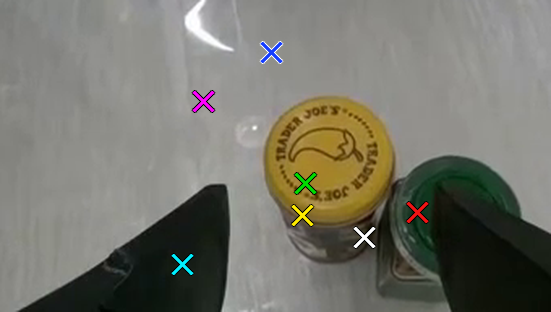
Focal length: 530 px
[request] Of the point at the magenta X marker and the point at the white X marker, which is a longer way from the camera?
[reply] the point at the magenta X marker
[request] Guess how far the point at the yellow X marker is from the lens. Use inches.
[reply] about 7.8 in
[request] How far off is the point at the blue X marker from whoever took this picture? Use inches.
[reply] about 13.2 in
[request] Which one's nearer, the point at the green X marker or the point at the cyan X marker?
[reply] the point at the cyan X marker
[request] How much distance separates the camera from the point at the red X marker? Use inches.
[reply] about 7.3 in
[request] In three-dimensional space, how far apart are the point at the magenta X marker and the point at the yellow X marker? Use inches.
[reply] about 6.1 in
